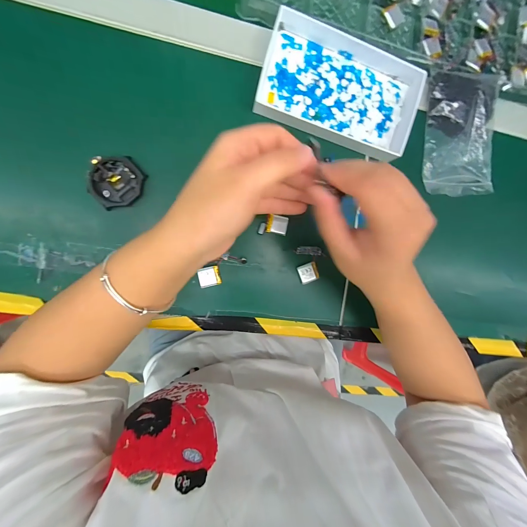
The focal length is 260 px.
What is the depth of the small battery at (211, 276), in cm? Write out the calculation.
Endpoints: (198, 279), (219, 274)
Actual size ≈ 2.5 cm
Size in the image = √((219 − 198)² + (279 − 274)²) = 22 px
Distance from the camera = focal length × actual size / size in the image = 260 × 2.5 / 22 = 29.5 cm
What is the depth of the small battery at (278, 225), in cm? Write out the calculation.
Endpoints: (266, 222), (287, 227)
Actual size ≈ 2.5 cm
Size in the image = √((287 − 266)² + (227 − 222)²) = 22 px
Distance from the camera = focal length × actual size / size in the image = 260 × 2.5 / 22 = 29.5 cm
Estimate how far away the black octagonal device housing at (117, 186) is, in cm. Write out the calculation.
Endpoints: (88, 178), (147, 178)
Actual size ≈ 6.2 cm
Size in the image = 147 − 88 = 59 px
Distance from the camera = focal length × actual size / size in the image = 260 × 6.2 / 59 = 27.3 cm
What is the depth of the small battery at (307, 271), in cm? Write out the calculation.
Endpoints: (299, 277), (317, 270)
Actual size ≈ 2.4 cm
Size in the image = √((317 − 299)² + (277 − 270)²) = 19 px
Distance from the camera = focal length × actual size / size in the image = 260 × 2.4 / 19 = 32.8 cm
